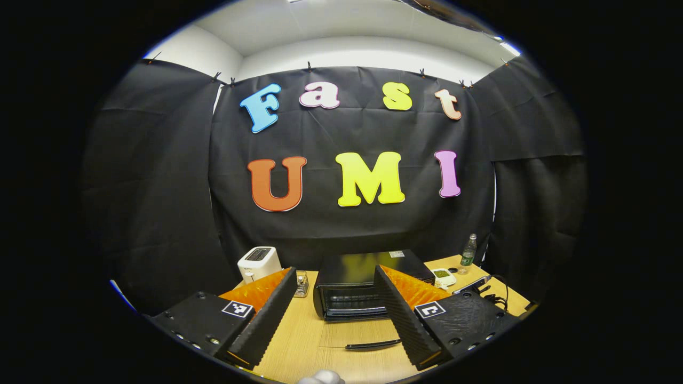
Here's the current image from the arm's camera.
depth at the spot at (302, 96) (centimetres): 78
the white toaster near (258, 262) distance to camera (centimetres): 52
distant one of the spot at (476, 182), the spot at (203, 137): spot at (476, 182)
